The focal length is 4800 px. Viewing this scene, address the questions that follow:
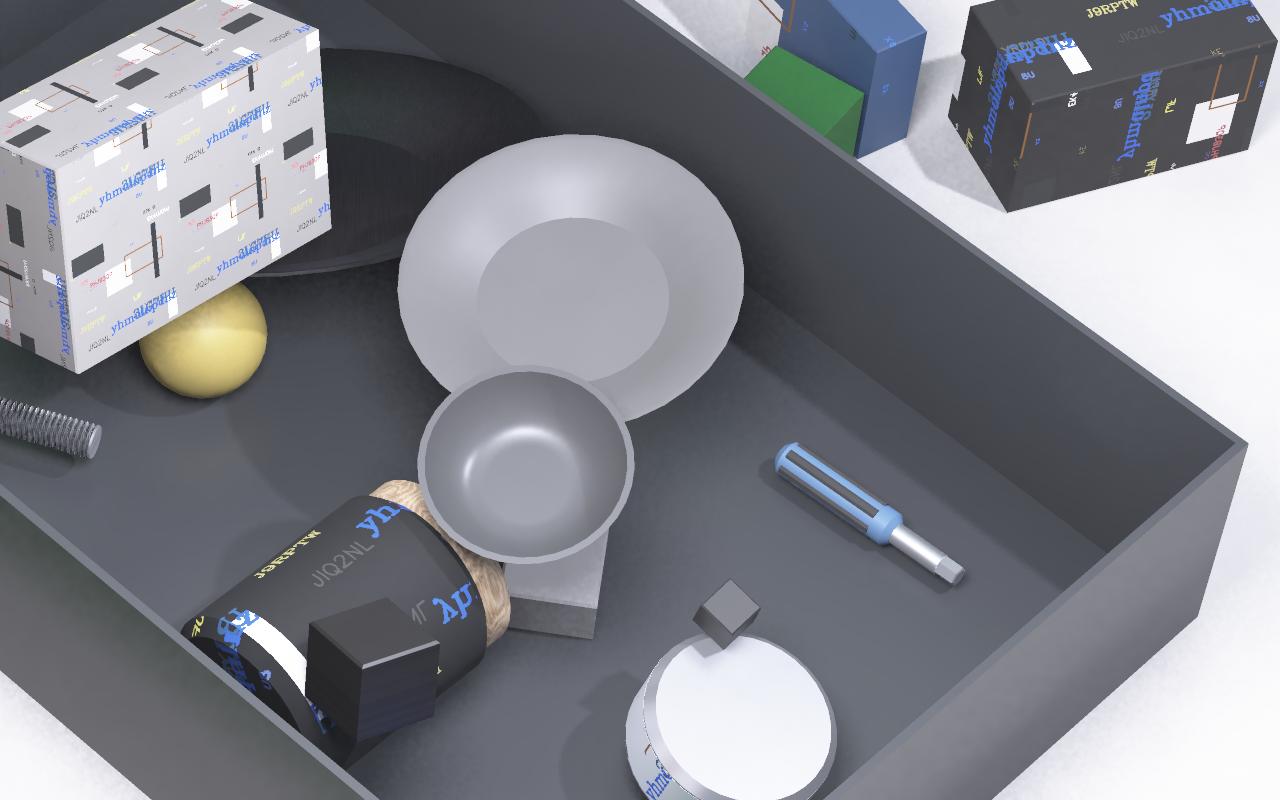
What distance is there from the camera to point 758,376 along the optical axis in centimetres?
217.7

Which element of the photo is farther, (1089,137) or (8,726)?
(1089,137)

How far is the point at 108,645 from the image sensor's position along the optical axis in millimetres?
1949

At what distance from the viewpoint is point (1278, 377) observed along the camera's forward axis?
7.249 ft

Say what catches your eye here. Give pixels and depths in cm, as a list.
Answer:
- cube (726, 613): 199.8 cm
- plate (574, 270): 208.4 cm

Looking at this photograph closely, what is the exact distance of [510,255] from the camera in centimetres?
209.0

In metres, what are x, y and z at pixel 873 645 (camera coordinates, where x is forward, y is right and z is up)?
(2.084, 0.101, -0.107)

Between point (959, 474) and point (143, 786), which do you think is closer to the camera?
point (143, 786)

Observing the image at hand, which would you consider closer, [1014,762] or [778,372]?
[1014,762]

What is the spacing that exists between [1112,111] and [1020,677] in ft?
1.202

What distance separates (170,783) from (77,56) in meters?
0.437

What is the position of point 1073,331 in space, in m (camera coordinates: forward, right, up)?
(2.059, 0.186, 0.029)

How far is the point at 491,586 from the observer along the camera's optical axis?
2002 mm

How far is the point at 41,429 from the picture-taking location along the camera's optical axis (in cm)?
208.7

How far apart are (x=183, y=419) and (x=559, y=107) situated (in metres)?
0.246

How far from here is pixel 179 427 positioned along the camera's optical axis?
2126 millimetres

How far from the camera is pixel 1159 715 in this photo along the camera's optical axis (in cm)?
207.7

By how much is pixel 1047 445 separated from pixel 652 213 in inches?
8.00
